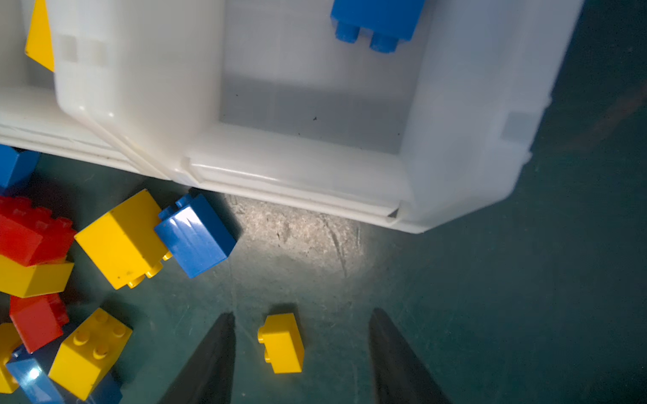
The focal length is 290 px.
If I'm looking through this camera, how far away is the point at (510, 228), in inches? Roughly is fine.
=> 7 inches
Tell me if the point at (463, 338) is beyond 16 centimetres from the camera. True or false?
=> True
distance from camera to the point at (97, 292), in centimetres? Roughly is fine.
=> 21 centimetres
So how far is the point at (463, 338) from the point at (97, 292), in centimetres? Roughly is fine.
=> 26 centimetres
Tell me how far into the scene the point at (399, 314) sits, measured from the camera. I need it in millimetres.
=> 196 millimetres
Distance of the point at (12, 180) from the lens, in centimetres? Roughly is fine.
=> 17 centimetres
